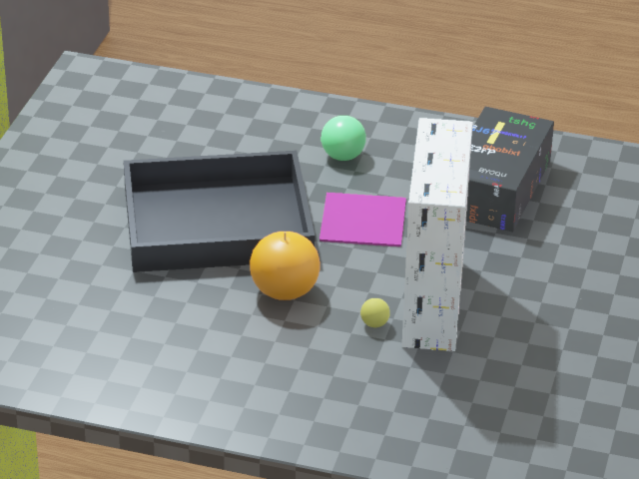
Find the depth of the tray at (212,208).
260 cm
how far between the spot at pixel (508,195) and the ball at (374,312)
26 cm
Let me know the depth of the box at (505,166).
257 cm
how far is it the tray at (212,208) to the box at (505,166)
36 cm
Where along the depth axis is the ball at (374,312), counting from the camera?
240 cm
what depth is the spot at pixel (52,138) at
272 cm
